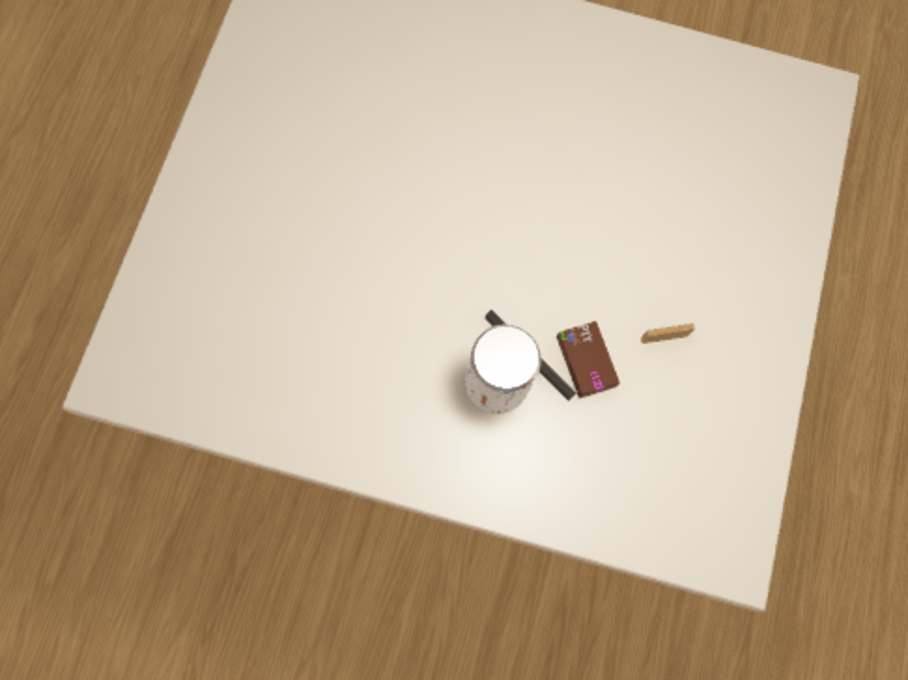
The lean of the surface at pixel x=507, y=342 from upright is 90°.
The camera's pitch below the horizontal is 72°.
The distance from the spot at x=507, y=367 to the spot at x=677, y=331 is 23.0 cm.
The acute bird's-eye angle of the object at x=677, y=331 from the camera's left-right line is 10°.
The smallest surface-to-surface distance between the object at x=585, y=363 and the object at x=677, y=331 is 4.8 cm.
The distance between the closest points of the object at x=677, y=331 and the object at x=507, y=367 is 14.2 cm.
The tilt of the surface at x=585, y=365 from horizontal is 0°.
